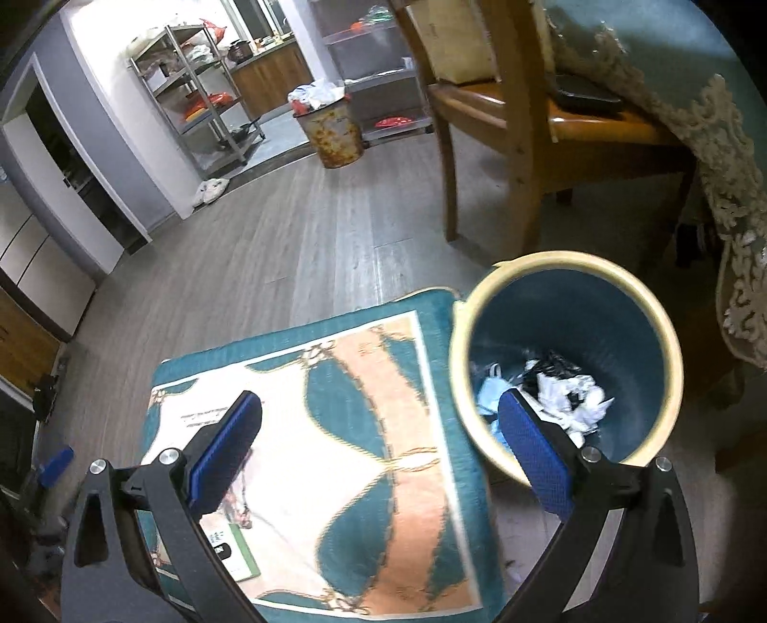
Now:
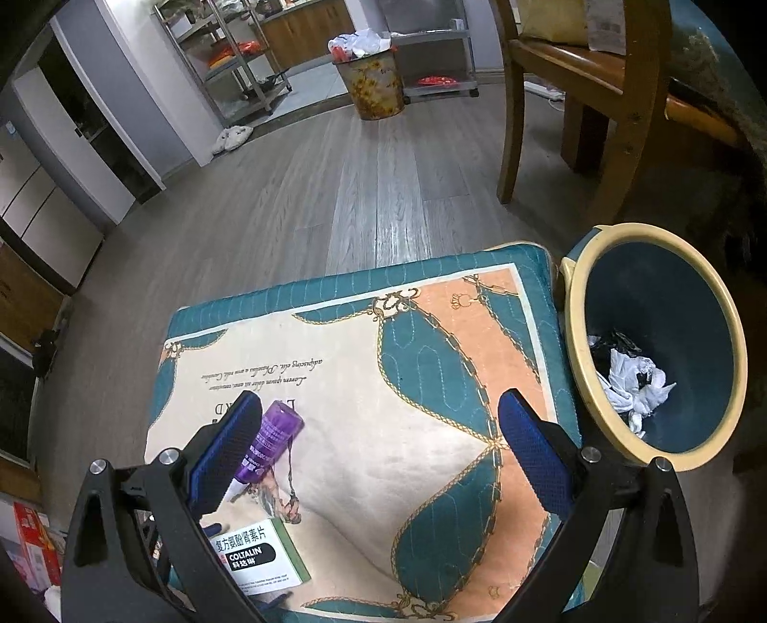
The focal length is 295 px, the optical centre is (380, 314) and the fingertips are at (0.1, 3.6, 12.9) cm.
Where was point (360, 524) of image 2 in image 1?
[293, 529]
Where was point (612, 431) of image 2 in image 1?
[491, 457]
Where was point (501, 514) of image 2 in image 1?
[399, 524]
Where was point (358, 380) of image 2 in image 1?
[290, 416]
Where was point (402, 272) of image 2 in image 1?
[323, 327]
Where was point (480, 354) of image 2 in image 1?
[380, 393]
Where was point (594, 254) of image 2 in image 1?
[485, 293]
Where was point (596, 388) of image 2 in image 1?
[472, 419]
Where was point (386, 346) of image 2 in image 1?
[310, 388]
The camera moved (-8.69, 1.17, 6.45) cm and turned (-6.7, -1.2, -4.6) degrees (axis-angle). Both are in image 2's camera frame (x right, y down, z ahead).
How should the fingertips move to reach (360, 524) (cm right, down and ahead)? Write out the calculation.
Match in image 1: (293, 529)
Lens distortion: too large to triangulate
Estimated depth ≈ 20.3 cm
Right of the camera ≈ -1.7 cm
Down from the camera ≈ 17.8 cm
From the fingertips = (right, down, depth) − fingertips = (-1.7, 17.8, 20.3) − (0.1, 3.6, 12.9) = (-1.8, 14.2, 7.4) cm
Is that point where the fingertips would close? no
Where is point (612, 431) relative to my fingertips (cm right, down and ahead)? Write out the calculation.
Match in image 1: (491, 457)
Lens distortion: too large to triangulate
Estimated depth ≈ 15.6 cm
Right of the camera ≈ 17.4 cm
Down from the camera ≈ 8.8 cm
From the fingertips = (right, down, depth) − fingertips = (17.4, 8.8, 15.6) − (0.1, 3.6, 12.9) = (17.3, 5.2, 2.7) cm
Is that point where the fingertips would close? no
